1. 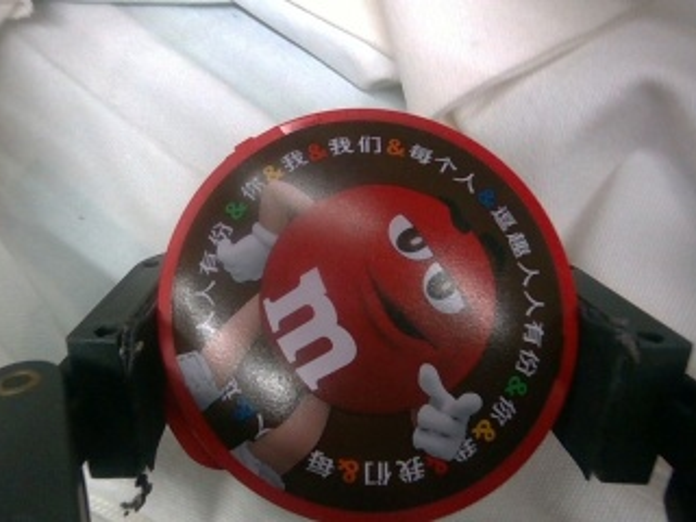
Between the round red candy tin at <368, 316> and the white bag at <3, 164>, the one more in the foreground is the round red candy tin.
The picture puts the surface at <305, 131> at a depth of 0.08 m.
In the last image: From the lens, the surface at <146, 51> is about 0.18 m away.
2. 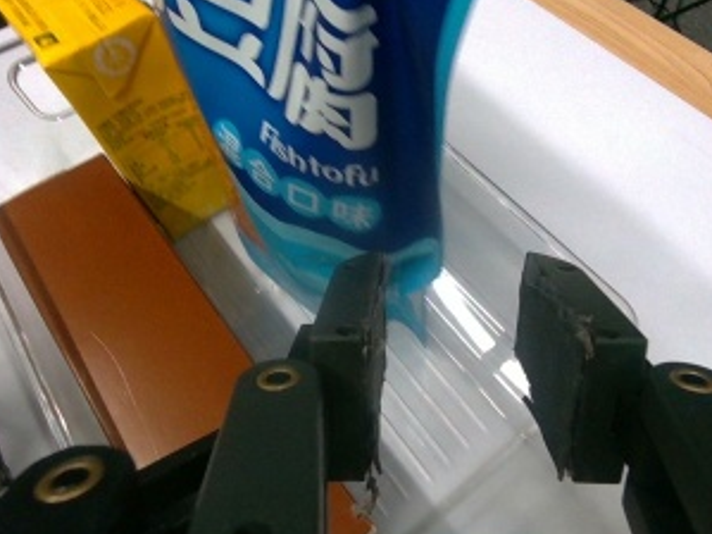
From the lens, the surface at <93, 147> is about 0.31 m away.
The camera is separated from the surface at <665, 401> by 0.06 m.
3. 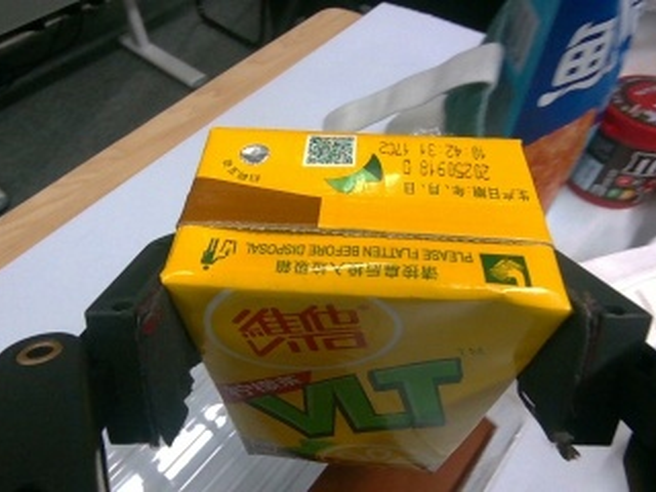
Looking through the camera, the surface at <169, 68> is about 1.53 m away.
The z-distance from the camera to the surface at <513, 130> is 0.22 m.
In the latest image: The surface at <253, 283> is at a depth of 0.06 m.
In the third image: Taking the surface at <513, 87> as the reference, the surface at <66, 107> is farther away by 1.26 m.
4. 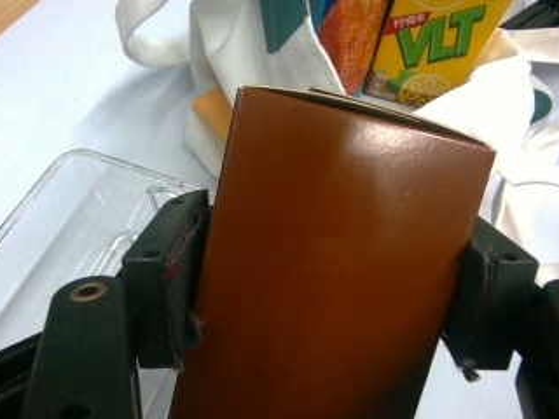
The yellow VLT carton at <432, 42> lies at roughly 0.24 m from the camera.
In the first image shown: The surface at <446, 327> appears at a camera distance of 0.08 m.
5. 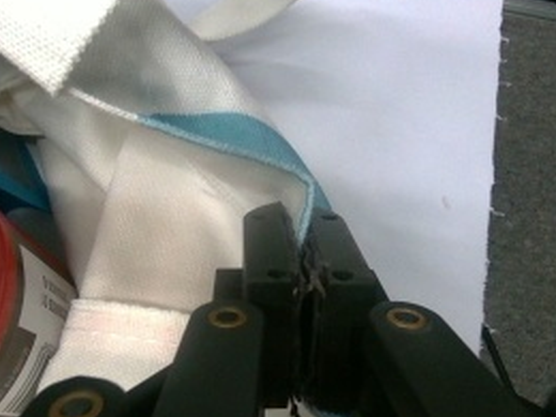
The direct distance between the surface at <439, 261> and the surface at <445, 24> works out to 0.11 m.
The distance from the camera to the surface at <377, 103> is 0.19 m.
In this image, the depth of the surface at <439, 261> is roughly 0.16 m.
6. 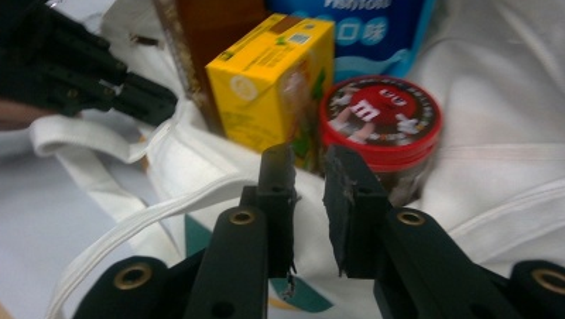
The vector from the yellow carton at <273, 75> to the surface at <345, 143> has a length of 0.05 m.
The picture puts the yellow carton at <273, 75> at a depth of 0.14 m.
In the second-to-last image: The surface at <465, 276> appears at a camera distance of 0.16 m.
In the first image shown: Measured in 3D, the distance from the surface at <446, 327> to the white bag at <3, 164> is 0.18 m.
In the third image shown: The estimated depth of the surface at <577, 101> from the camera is 0.24 m.
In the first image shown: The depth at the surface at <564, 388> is 0.08 m.
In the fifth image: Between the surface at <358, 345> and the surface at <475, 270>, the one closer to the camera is the surface at <358, 345>.
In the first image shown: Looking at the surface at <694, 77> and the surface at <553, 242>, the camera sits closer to the surface at <553, 242>.
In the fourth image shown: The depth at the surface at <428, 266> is 0.08 m.
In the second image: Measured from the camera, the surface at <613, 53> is 0.35 m away.
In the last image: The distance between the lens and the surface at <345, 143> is 0.15 m.
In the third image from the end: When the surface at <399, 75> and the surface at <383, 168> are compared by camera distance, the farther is the surface at <399, 75>.
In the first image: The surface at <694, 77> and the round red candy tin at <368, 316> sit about 0.09 m from each other.
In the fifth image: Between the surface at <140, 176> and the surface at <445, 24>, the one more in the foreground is the surface at <140, 176>.
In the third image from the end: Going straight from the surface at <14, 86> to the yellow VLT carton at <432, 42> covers 0.30 m.
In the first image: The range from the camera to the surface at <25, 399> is 0.06 m.
